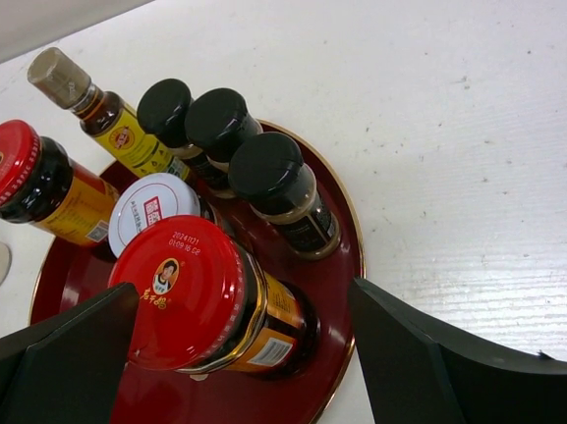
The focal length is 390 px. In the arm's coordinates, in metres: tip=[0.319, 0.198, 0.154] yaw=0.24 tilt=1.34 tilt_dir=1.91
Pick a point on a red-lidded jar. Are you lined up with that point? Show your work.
Red-lidded jar: at (214, 313)
Going straight down, the gripper lands at: (243, 290)
Gap right in the picture ≈ -0.010 m
Gap up in the picture ≈ -0.010 m
Picture right, in the arm's axes = (cos(yaw), sin(yaw)) = (cos(0.24), sin(0.24)) = (0.971, 0.238)
Picture up, in the arm's axes = (-sin(yaw), cos(yaw)) = (-0.238, 0.971)
Move = gap right * picture right + gap up * picture up = -0.010 * (0.971, 0.238) + (-0.010) * (-0.238, 0.971) = (-0.007, -0.012) m
New position = tip + move = (0.319, 0.198) + (-0.007, -0.012) = (0.312, 0.186) m
Length of the move = sqrt((-0.007)^2 + (-0.012)^2) = 0.014 m
Lined up (within 0.02 m)? 0.014 < 0.02, so yes
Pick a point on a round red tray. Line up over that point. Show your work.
Round red tray: at (231, 421)
Going straight down, the gripper lands at: (243, 290)
Gap right in the picture ≈ -0.075 m
Gap up in the picture ≈ -0.045 m
Picture right, in the arm's axes = (cos(yaw), sin(yaw)) = (cos(0.24), sin(0.24)) = (0.971, 0.238)
Picture up, in the arm's axes = (-sin(yaw), cos(yaw)) = (-0.238, 0.971)
Move = gap right * picture right + gap up * picture up = -0.075 * (0.971, 0.238) + (-0.045) * (-0.238, 0.971) = (-0.062, -0.062) m
New position = tip + move = (0.319, 0.198) + (-0.062, -0.062) = (0.257, 0.136) m
Length of the move = sqrt((-0.062)^2 + (-0.062)^2) = 0.088 m
Lined up to begin with (within 0.02 m)? 0.088 >= 0.02, so no
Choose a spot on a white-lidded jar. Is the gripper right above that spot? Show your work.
White-lidded jar: at (157, 196)
Going straight down, the gripper lands at: (243, 290)
Gap right in the picture ≈ -0.071 m
Gap up in the picture ≈ 0.078 m
Picture right, in the arm's axes = (cos(yaw), sin(yaw)) = (cos(0.24), sin(0.24)) = (0.971, 0.238)
Picture up, in the arm's axes = (-sin(yaw), cos(yaw)) = (-0.238, 0.971)
Move = gap right * picture right + gap up * picture up = -0.071 * (0.971, 0.238) + 0.078 * (-0.238, 0.971) = (-0.088, 0.059) m
New position = tip + move = (0.319, 0.198) + (-0.088, 0.059) = (0.231, 0.257) m
Length of the move = sqrt((-0.088)^2 + 0.059^2) = 0.106 m
Lined up (within 0.02 m)? 0.106 >= 0.02, so no
